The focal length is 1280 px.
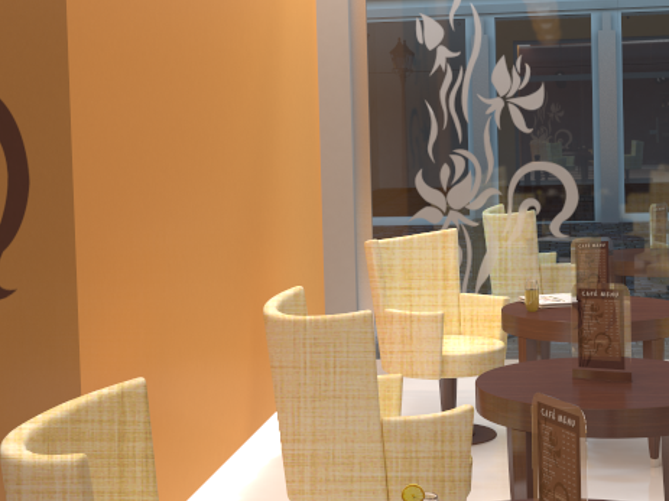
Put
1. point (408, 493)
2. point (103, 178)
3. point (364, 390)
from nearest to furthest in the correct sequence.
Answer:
point (408, 493) < point (364, 390) < point (103, 178)

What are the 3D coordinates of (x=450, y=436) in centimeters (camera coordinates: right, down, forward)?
(36, 58, 404)

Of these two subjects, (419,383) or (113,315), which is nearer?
(113,315)

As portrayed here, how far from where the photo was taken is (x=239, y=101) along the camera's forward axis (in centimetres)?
603

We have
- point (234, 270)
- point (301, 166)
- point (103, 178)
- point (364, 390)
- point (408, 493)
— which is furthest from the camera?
point (301, 166)

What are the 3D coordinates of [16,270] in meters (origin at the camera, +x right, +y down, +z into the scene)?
(-0.89, 0.06, 3.63)

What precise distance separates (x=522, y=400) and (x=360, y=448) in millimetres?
561

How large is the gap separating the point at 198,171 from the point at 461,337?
1948 millimetres

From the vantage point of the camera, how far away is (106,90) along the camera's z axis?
432 centimetres

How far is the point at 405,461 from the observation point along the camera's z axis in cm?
399

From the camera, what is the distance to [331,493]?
4.06 meters

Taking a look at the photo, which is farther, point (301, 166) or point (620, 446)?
point (301, 166)

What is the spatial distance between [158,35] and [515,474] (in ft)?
6.89

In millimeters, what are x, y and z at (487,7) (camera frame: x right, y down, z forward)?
(939, -1487, 7764)

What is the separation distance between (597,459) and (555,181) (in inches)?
91.0

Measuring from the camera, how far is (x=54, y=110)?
3.88 meters

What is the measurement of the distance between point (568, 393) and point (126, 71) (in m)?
1.89

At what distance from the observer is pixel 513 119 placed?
25.6 feet

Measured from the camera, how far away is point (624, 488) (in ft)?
18.0

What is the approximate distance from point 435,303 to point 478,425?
2.18ft

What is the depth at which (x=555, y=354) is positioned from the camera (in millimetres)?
7905

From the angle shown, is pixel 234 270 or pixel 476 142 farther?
pixel 476 142

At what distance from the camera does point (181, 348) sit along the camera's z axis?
202 inches
